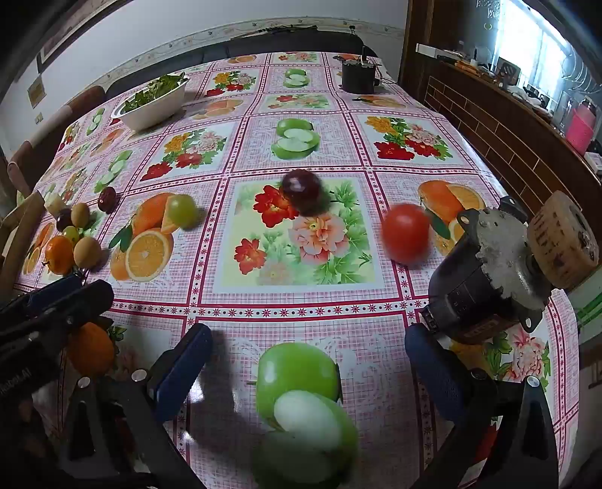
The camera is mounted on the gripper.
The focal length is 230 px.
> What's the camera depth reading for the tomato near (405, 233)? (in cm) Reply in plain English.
The camera is separated from the tomato near (405, 233) by 11.5cm.
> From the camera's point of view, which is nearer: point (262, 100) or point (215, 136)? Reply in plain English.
In the comparison between point (262, 100) and point (215, 136), the closer to the camera is point (215, 136).
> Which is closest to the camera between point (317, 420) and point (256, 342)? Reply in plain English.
Comparing how far point (317, 420) and point (256, 342) are from the camera, the nearer is point (317, 420).
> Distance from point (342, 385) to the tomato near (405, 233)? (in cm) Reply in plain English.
A string stretched from the tomato near (405, 233) to point (342, 385) would measure 8.4cm.
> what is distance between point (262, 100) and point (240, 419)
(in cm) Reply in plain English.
The segment joining point (262, 100) and point (240, 419) has a length of 37.7cm.
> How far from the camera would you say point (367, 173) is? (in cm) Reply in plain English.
The camera sees point (367, 173) at a depth of 18.0cm.
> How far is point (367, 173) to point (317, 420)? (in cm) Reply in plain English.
The straight-line distance between point (367, 173) and point (317, 420) is 17.8cm.
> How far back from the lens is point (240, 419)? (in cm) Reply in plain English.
Point (240, 419) has a depth from the camera of 8.7cm.
